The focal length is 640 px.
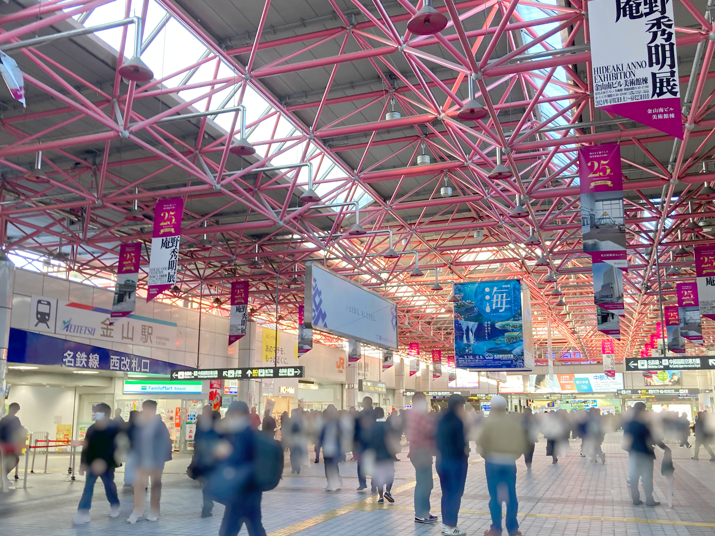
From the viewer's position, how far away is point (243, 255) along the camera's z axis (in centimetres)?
2875

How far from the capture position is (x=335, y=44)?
15.7 m

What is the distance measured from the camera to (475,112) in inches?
519

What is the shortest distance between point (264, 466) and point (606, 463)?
2072 cm

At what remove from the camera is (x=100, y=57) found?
1560 centimetres

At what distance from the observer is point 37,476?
60.6ft

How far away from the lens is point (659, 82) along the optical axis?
776 cm

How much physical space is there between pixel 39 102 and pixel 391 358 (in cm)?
2617

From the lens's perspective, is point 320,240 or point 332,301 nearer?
point 332,301

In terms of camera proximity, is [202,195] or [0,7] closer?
[0,7]

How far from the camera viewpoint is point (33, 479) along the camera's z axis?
1748 centimetres

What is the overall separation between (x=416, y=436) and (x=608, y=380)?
5449cm

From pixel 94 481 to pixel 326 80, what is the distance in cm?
1139

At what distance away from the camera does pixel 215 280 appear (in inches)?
1349

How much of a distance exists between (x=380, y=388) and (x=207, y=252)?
2527 centimetres

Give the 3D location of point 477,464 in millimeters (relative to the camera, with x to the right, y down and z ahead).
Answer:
(4373, 7179, 23302)

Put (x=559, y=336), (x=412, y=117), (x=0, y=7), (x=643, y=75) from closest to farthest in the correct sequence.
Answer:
(x=643, y=75)
(x=0, y=7)
(x=412, y=117)
(x=559, y=336)

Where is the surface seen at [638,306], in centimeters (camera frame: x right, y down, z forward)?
(1782, 244, 4079)

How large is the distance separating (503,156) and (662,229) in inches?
383

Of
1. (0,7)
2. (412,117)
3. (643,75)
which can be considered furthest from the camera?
(412,117)

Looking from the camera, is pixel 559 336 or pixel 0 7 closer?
pixel 0 7

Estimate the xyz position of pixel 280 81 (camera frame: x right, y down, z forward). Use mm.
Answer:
(-2023, -4897, 16959)

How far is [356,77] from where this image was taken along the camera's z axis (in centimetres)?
1705
